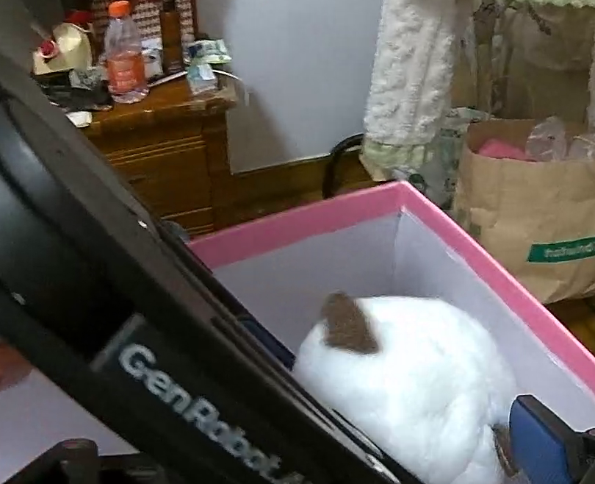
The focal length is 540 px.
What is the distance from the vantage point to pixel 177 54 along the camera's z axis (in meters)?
0.928

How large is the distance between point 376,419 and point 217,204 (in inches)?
35.63

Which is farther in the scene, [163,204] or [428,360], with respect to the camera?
[163,204]

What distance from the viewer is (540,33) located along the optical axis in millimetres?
1011

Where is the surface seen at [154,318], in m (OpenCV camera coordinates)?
(-0.018, 0.009, 0.068)

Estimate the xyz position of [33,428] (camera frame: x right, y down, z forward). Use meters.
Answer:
(-0.119, 0.077, 0.212)

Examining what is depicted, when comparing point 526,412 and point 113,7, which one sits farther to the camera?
point 113,7

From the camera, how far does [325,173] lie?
4.854 ft

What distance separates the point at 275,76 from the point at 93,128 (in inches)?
22.67

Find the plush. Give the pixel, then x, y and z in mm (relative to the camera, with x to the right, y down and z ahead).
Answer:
(413,373), at (29, 34, 136)

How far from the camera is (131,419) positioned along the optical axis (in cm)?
6.7

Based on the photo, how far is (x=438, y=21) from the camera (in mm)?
676

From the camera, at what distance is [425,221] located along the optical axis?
0.741 ft

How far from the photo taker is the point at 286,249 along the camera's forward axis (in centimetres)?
22.4

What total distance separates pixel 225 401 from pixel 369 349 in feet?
0.251

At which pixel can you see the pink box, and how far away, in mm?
[330, 209], 222 mm

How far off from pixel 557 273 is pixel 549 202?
0.466 ft

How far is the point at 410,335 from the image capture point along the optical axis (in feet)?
0.469

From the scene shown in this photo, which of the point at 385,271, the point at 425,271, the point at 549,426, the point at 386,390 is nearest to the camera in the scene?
the point at 549,426
